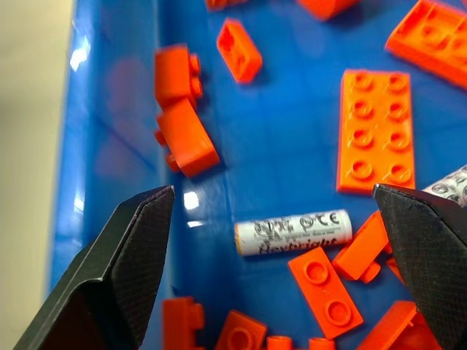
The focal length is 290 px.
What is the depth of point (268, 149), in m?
0.140
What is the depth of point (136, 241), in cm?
6.8
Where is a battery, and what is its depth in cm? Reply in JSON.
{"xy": [307, 231], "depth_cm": 11.4}
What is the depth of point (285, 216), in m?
0.127
